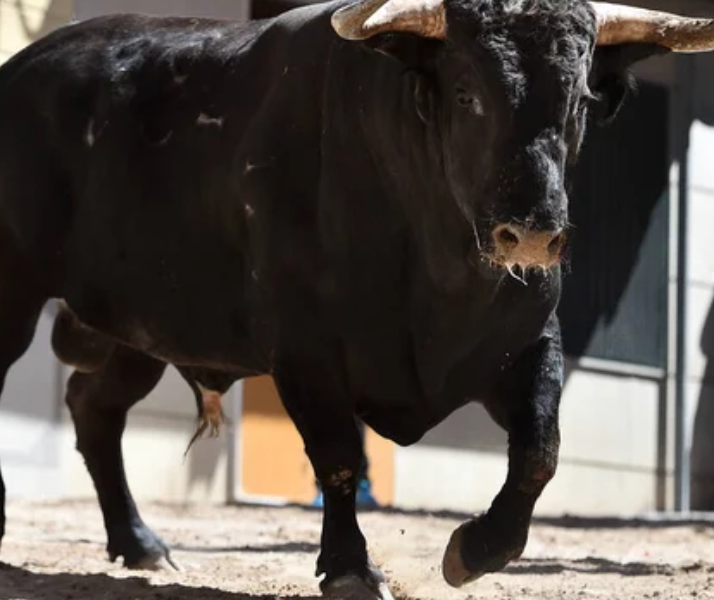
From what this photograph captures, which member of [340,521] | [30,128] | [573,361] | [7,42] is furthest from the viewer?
[573,361]

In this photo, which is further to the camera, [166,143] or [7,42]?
[7,42]

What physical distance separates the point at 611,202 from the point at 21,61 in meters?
9.58

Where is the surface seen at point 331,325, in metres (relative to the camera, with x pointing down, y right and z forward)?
(0.07, -0.07, 6.92)

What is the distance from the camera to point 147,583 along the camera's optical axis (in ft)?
24.4

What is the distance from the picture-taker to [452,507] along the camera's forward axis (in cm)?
1600

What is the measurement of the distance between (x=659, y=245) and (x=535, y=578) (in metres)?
9.95

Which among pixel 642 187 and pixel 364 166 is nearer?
pixel 364 166

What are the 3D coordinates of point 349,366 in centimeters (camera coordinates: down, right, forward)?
(19, -2, 694)

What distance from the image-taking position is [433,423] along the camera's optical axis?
698 centimetres

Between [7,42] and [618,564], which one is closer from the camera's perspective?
[618,564]

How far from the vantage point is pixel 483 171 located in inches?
253

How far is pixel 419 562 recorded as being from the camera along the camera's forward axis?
8382 millimetres

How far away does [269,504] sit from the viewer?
14292 mm

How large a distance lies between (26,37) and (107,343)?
18.2ft

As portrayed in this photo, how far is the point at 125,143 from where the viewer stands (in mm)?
7938

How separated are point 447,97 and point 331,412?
97 centimetres

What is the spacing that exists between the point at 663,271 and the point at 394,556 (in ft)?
32.4

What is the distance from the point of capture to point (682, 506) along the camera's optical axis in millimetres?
17868

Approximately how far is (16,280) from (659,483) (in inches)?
408

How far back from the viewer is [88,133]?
812cm

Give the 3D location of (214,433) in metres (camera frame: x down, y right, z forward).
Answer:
(0.48, -0.51, 8.67)

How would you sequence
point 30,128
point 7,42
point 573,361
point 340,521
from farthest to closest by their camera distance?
1. point 573,361
2. point 7,42
3. point 30,128
4. point 340,521
